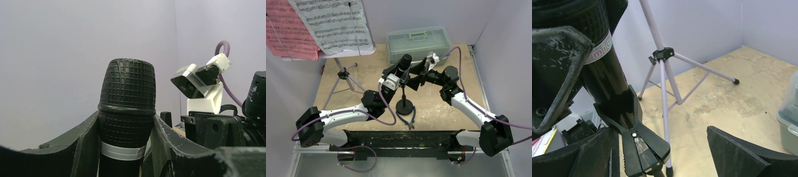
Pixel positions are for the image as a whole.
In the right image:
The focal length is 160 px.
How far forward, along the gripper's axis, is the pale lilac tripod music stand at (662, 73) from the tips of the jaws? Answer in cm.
Around 26.7 cm
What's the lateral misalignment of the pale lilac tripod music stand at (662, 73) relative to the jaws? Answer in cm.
0.7 cm right
